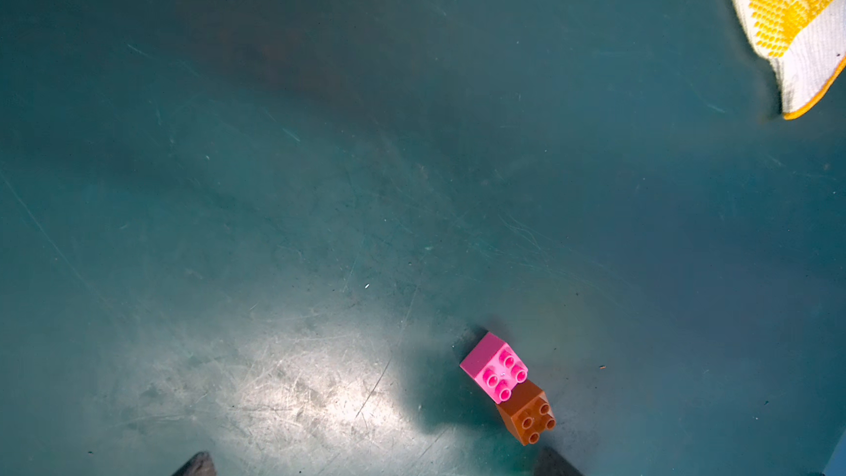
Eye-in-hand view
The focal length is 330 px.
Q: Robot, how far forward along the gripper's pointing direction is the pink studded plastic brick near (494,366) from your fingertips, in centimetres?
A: about 10.3 cm
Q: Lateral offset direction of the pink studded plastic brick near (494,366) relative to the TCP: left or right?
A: right
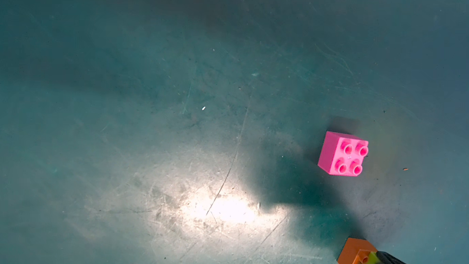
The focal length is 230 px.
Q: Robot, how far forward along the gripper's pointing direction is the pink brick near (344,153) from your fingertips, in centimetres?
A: about 10.1 cm
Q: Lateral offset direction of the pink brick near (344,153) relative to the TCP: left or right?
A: right
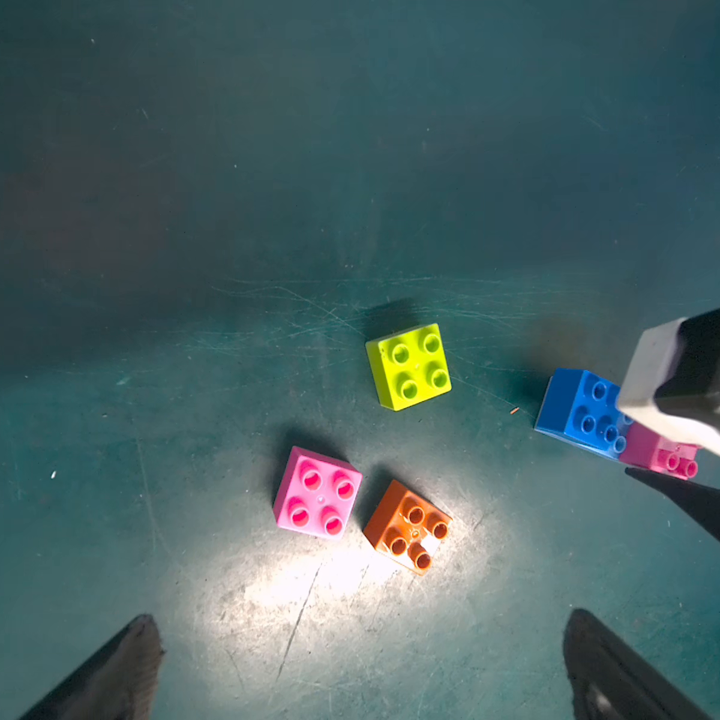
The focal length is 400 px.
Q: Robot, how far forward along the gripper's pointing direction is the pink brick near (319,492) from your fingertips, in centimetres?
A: about 7.6 cm
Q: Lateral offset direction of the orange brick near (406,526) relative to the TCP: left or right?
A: right
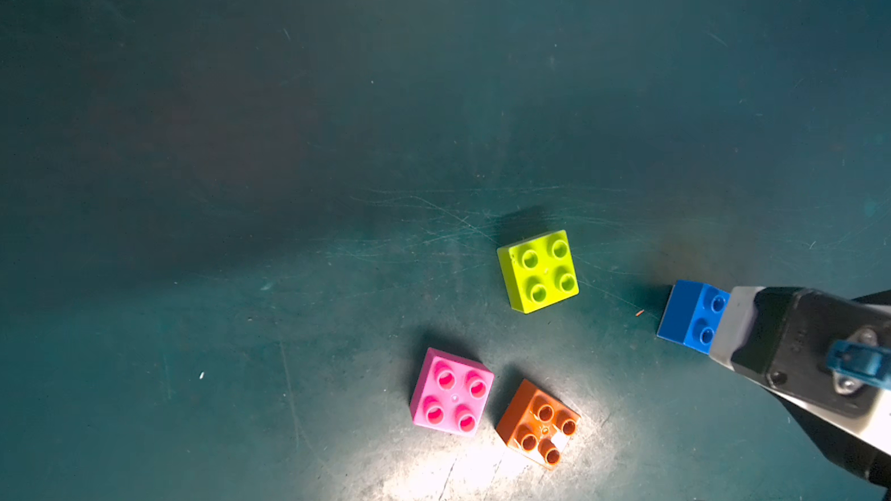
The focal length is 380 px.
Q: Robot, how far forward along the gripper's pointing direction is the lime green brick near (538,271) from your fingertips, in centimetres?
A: about 10.5 cm
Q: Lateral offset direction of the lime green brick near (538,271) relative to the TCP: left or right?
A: right
